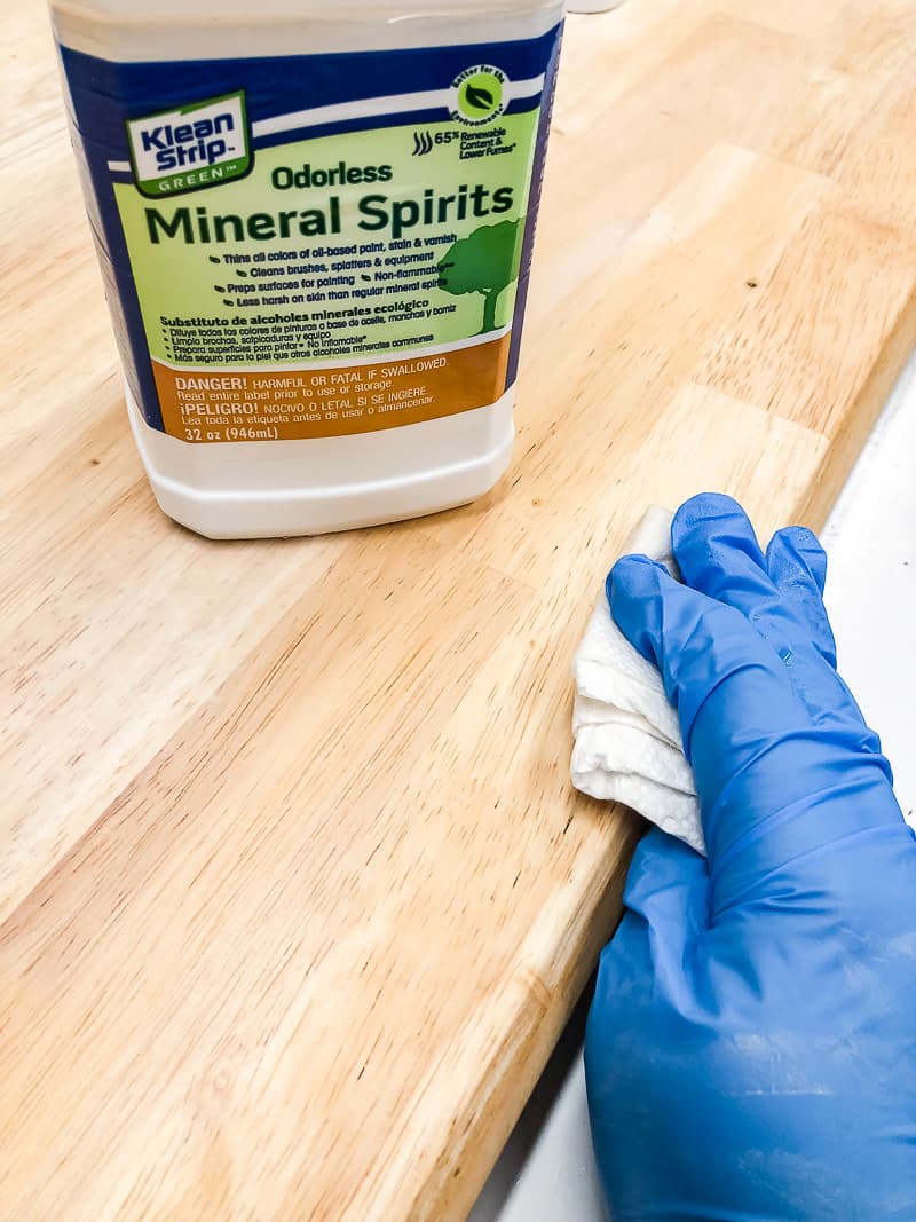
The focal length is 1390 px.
From where the picture was taken, the white paper towel near (x=633, y=716) is about 37.0cm away.
From the viewpoint of this photo, the bottle label near (x=314, y=231) is 32.8cm away.
The direct distance between the white paper towel near (x=633, y=716) and point (x=811, y=354) works out to 18.1cm.
The range from the camera to point (x=688, y=551) is 40.3cm.
Between point (x=259, y=369) and point (x=553, y=394), the more distant from the lens is point (x=553, y=394).
The distance between the lens and point (x=811, y=354) is 48.5cm.
A straight line from the bottle label near (x=314, y=231) to point (x=688, y=551) would be 14.4cm long.
The straight-line distance between point (x=259, y=369) and point (x=553, y=394) is 13.6cm.
